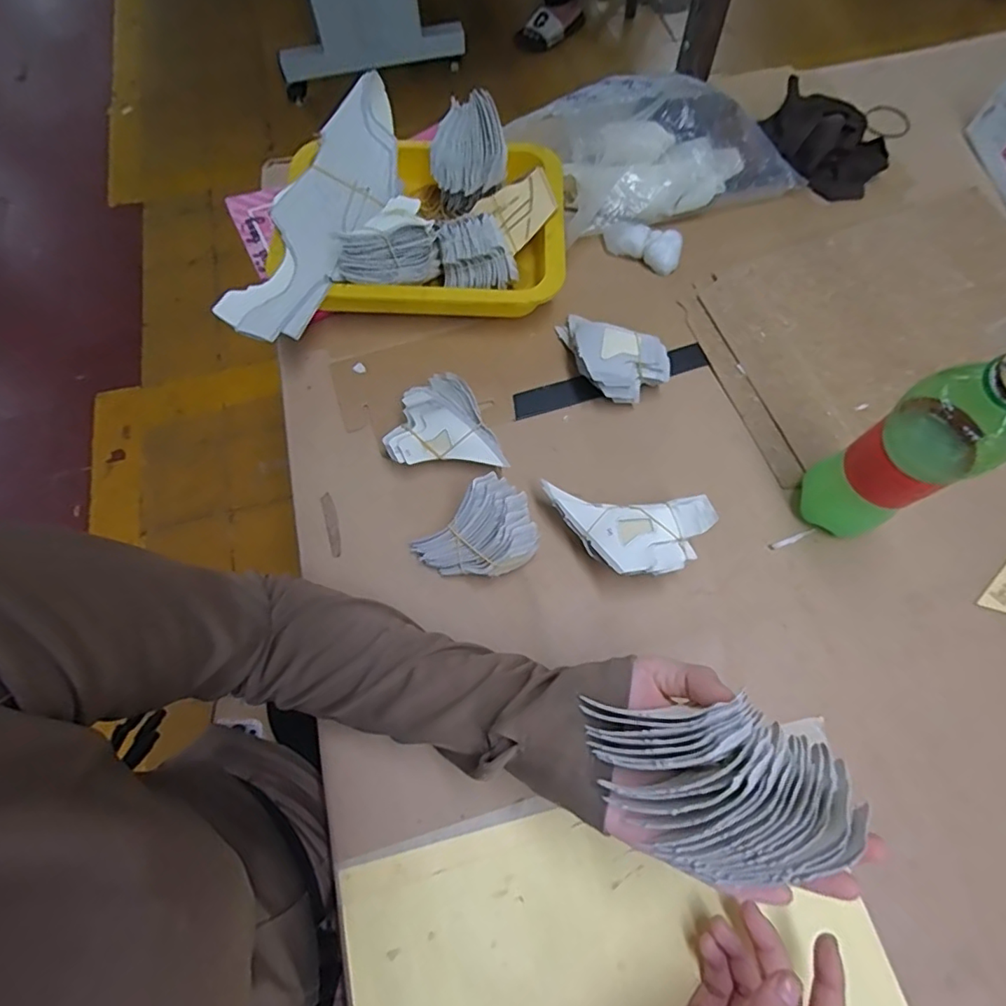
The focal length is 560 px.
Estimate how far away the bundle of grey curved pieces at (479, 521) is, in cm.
41.4
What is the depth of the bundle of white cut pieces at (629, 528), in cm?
41.5
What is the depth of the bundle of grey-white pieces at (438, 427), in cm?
45.6
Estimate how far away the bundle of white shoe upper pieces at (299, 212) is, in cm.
48.3
